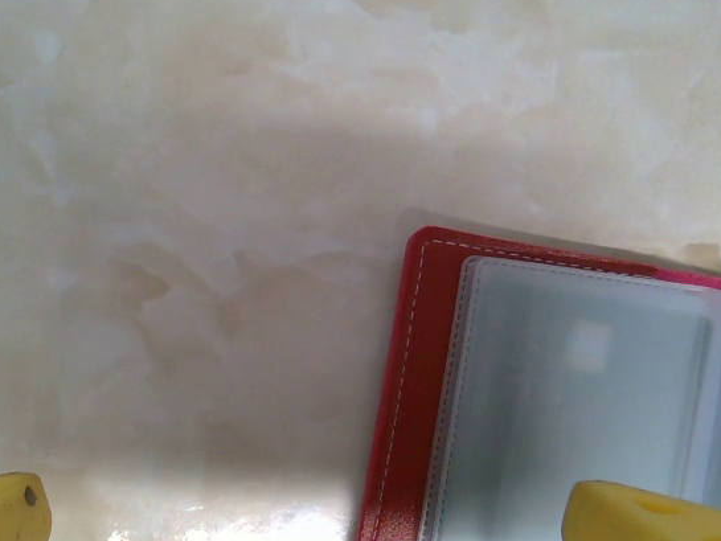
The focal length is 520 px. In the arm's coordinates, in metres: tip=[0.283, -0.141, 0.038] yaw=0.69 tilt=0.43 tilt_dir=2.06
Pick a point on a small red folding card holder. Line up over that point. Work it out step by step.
Small red folding card holder: pixel (438, 250)
Going straight down, the gripper lands at: (295, 456)
Offset right in the image ~ 0.032 m
Offset up in the image ~ 0.048 m
Image right, in the arm's axes = (cos(yaw), sin(yaw)) = (cos(0.69), sin(0.69)) = (0.771, 0.637)
Image up, in the arm's axes = (-sin(yaw), cos(yaw)) = (-0.637, 0.771)
Move = offset right * image right + offset up * image up = 0.032 * (0.771, 0.637) + 0.048 * (-0.637, 0.771) = (-0.006, 0.057) m
Target = tip + move = (0.283, -0.141) + (-0.006, 0.057) = (0.277, -0.084) m
Distance to move = sqrt((-0.006)**2 + 0.057**2) = 0.057 m
Lined up before the move (within 0.02 m)? 0.057 >= 0.02, so no
